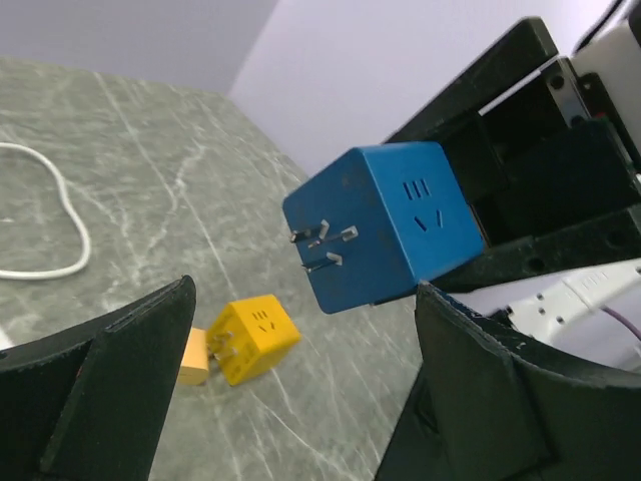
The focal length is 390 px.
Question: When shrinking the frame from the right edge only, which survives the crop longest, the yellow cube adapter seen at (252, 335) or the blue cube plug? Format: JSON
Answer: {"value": "the yellow cube adapter"}

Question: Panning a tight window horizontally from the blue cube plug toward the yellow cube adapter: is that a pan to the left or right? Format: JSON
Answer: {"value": "left"}

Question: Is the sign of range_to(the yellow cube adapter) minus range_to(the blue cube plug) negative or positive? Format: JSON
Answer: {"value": "positive"}

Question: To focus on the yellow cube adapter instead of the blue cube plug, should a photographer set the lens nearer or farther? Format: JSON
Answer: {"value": "farther"}

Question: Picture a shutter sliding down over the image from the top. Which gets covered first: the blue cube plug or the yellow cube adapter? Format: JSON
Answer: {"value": "the blue cube plug"}

